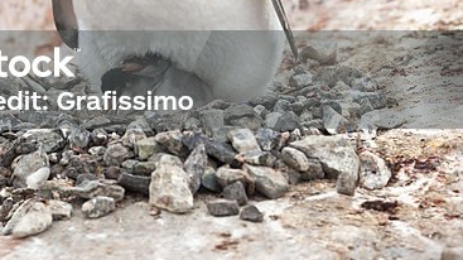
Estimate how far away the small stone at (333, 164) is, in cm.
677.7
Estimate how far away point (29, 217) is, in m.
6.383
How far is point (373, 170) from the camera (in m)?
6.738
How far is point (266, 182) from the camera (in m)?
6.535
